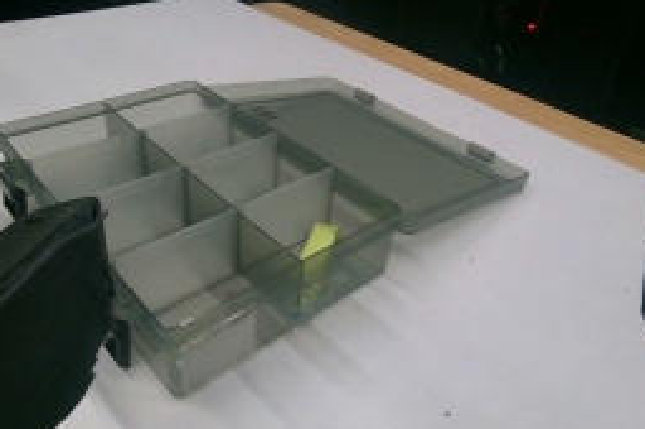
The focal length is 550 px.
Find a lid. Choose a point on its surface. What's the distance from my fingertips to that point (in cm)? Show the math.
Where the fingertips would meet: pixel (370, 211), depth ~ 11.2 cm
Lid: pixel (429, 170), depth ~ 37.2 cm
Ahead = object depth - fingertip depth = 37.2 - 11.2 = 26.0 cm
Right of the fingertips ~ 6.1 cm
Down from the fingertips ~ -1.2 cm
Straight-line distance = sqrt(ahead**2 + right**2 + down**2) = sqrt(26.0**2 + 6.1**2 + (-1.2)**2) = 26.7 cm
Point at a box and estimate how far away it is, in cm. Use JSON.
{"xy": [258, 180], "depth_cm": 32.9}
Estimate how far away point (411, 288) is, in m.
0.28
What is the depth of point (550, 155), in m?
0.41
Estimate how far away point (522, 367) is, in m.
0.25
